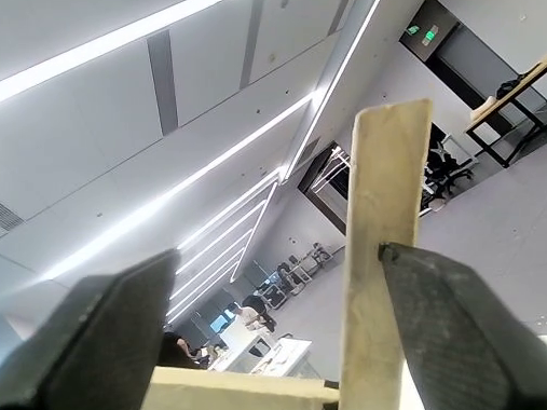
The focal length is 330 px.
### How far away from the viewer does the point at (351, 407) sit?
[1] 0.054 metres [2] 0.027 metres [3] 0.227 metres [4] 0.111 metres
4

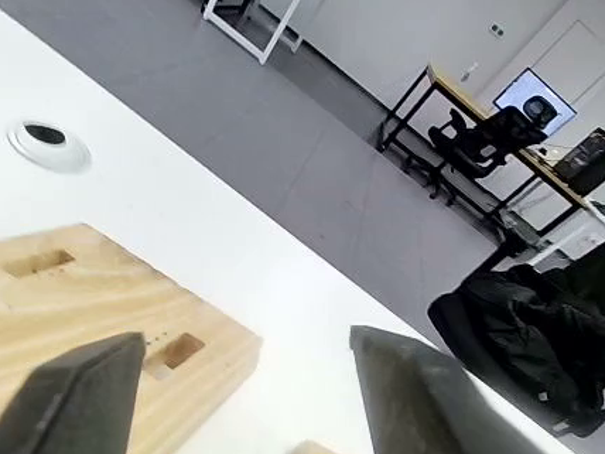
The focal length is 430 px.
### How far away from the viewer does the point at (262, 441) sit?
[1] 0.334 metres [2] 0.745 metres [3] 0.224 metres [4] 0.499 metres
3

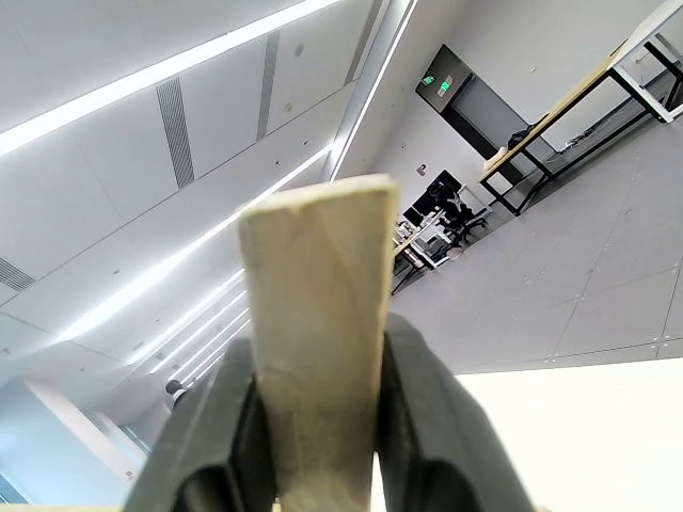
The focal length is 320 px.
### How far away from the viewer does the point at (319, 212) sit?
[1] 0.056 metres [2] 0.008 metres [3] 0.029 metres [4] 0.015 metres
1

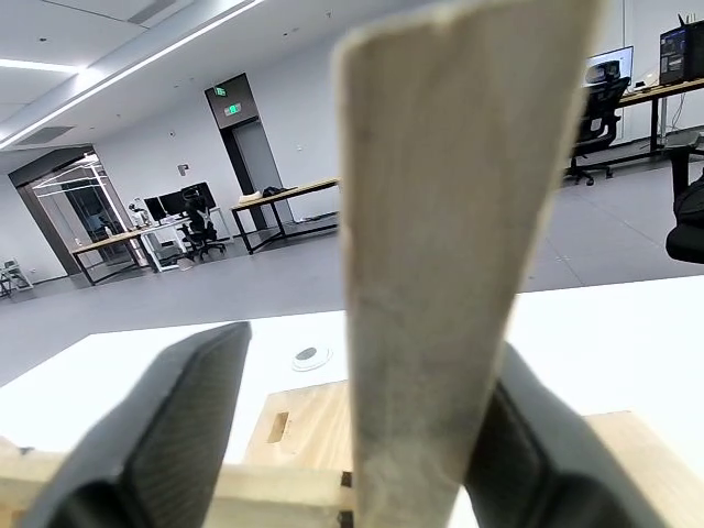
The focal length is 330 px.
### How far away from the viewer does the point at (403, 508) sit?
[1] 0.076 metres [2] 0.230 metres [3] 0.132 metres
1

